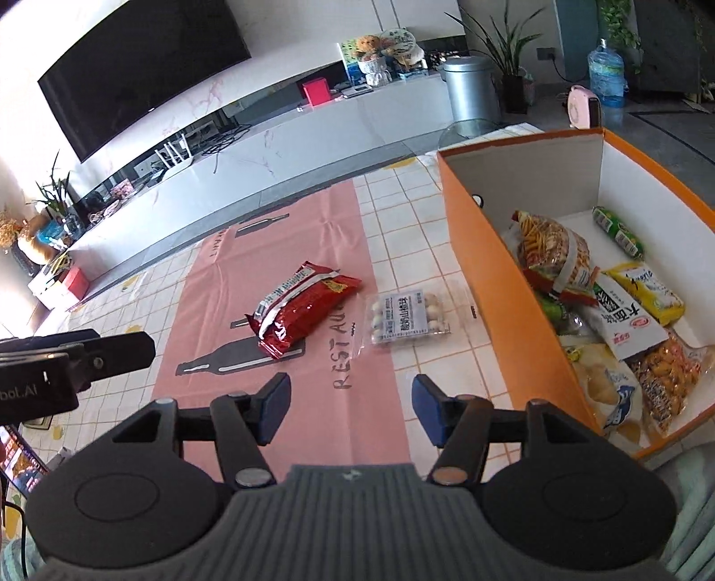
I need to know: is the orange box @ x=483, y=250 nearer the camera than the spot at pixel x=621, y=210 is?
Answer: Yes
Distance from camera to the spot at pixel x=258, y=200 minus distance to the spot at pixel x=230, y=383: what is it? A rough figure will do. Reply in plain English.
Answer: Compared with the spot at pixel x=230, y=383, the spot at pixel x=258, y=200 is farther from the lens by 129 cm.
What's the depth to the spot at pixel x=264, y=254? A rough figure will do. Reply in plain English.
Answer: The z-distance from the camera to the spot at pixel x=264, y=254 is 45 cm.
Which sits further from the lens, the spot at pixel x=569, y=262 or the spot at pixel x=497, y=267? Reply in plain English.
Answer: Of the spot at pixel x=497, y=267 and the spot at pixel x=569, y=262, the one sitting further away is the spot at pixel x=569, y=262.
